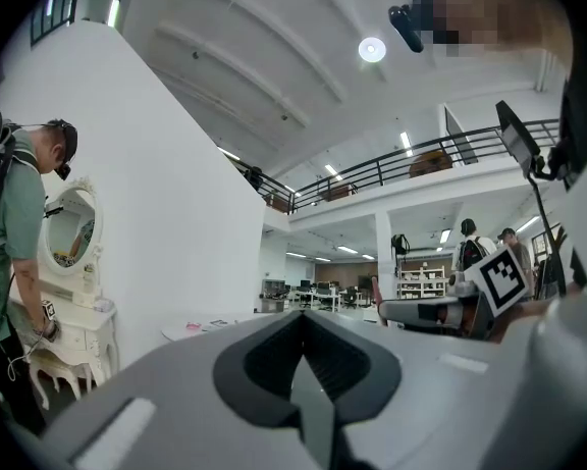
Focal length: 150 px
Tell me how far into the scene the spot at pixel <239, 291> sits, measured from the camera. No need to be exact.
about 1.5 m
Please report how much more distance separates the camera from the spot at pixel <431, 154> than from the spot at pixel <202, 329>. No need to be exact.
about 1.4 m
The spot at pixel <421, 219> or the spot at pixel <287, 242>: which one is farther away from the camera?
the spot at pixel <287, 242>
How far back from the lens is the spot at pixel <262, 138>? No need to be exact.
about 5.3 m
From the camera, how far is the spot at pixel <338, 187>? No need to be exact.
about 3.6 m
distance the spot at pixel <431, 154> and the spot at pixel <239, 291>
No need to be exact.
about 4.1 m
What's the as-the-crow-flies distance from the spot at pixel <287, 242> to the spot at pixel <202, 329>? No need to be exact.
about 5.1 m
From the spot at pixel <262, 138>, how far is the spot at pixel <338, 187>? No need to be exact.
about 3.8 m
